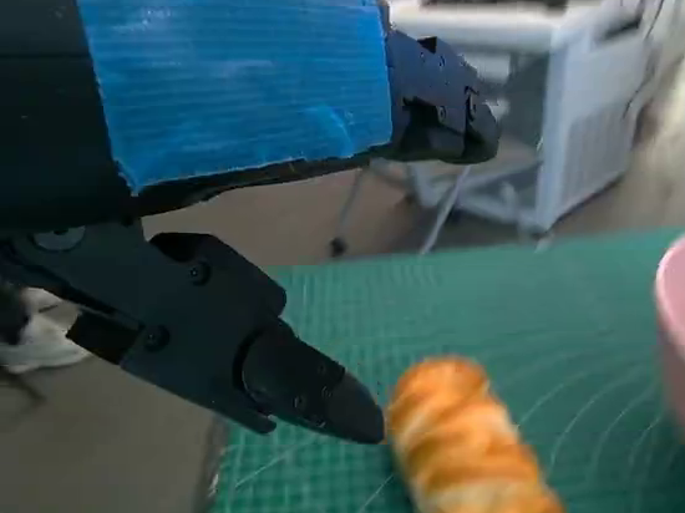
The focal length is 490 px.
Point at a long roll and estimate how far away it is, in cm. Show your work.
Location: (465, 448)
Edge pixels: (408, 487), (517, 430)
Span in the image = sqrt((517 - 408)^2 + (487 - 430)^2) = 123 px
True span: about 6.1 cm
Depth = focal length * true span / span in the image = 490 * 6.1 / 123 = 24.3 cm
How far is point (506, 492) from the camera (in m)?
0.206
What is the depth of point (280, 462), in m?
0.270
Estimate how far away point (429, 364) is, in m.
0.273
